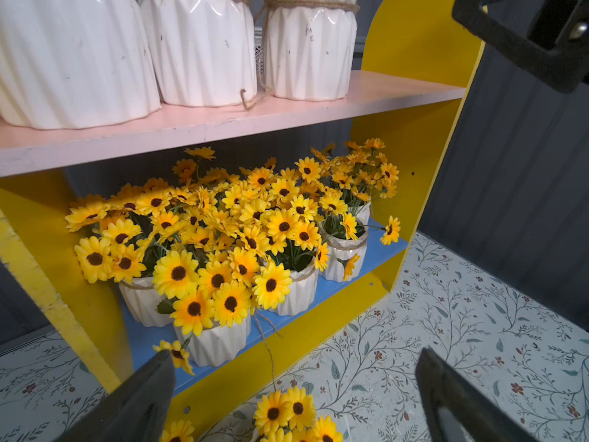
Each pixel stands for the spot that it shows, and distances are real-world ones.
The direct distance between the spot at (x=120, y=387) and the spot at (x=583, y=76) works out to 9 in.
The direct distance between the spot at (x=55, y=15) and the spot at (x=321, y=254) works out to 11 in.
The direct distance between the spot at (x=265, y=361) and the spot at (x=571, y=427) works out to 19 in.
